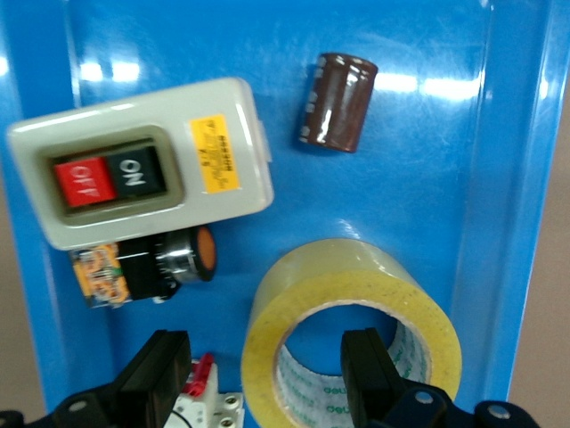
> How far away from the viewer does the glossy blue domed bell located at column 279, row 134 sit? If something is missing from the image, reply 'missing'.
missing
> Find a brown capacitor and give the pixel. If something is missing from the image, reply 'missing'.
column 337, row 102
